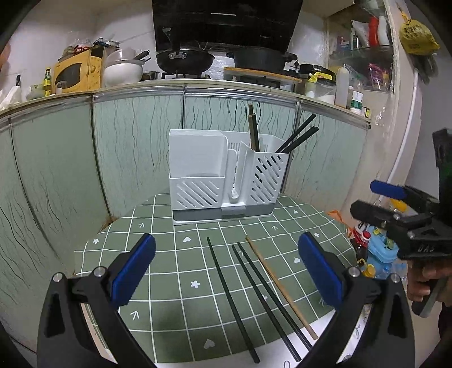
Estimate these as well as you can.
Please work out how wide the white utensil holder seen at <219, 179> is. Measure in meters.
Roughly 0.239 m.
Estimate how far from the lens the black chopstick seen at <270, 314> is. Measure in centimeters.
Roughly 19.8 cm.
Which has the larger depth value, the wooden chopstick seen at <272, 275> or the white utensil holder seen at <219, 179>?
The white utensil holder.
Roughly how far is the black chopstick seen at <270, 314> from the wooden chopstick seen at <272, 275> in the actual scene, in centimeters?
Roughly 7.4 cm.
